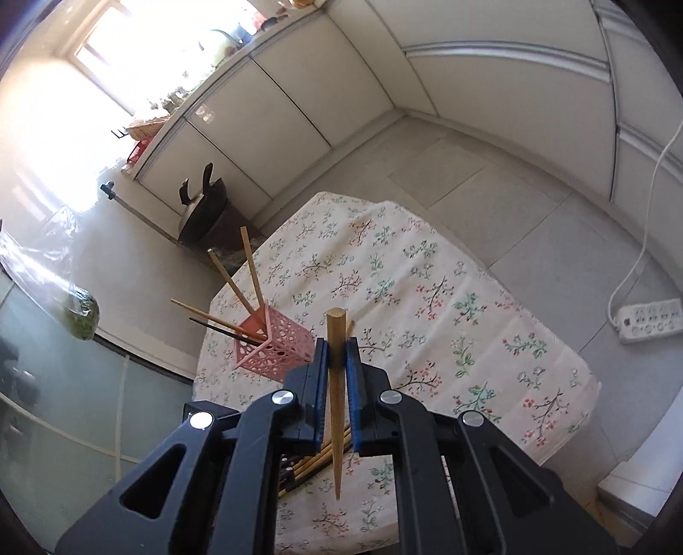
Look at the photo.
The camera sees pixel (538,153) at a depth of 48.1 cm.
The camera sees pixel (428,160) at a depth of 87.7 cm.
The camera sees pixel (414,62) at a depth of 63.8 cm.
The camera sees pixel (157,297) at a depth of 77.2 cm.
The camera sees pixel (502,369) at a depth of 22.2 cm.
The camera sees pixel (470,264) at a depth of 31.3 cm.
